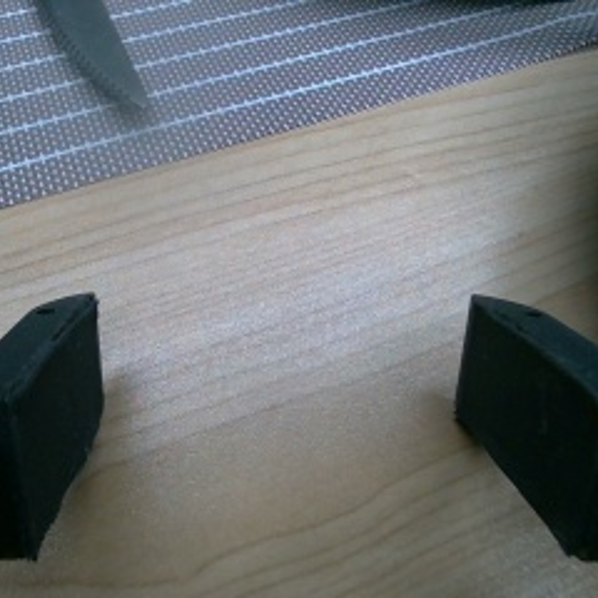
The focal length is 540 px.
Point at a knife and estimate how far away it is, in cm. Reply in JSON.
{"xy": [80, 41], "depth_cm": 15.2}
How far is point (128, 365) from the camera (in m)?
0.108
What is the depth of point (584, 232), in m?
0.125
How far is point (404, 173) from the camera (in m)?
0.133
